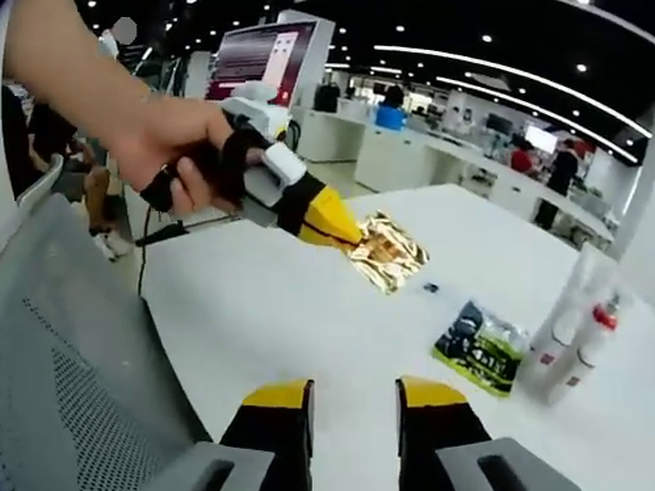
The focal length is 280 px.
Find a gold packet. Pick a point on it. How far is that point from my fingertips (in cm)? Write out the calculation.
Where the fingertips would meet: at (376, 371), depth ≈ 12.8 cm
Gold packet: at (386, 256), depth ≈ 22.2 cm
Ahead = object depth − fingertip depth = 22.2 − 12.8 = 9.4 cm
Right of the fingertips ≈ 1.6 cm
Down from the fingertips ≈ -5.7 cm
Distance = √(ahead² + right² + down²) = √(9.4² + 1.6² + (-5.7)²) = 11.1 cm
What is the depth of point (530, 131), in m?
3.898
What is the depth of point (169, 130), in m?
0.161
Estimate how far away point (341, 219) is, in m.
0.211
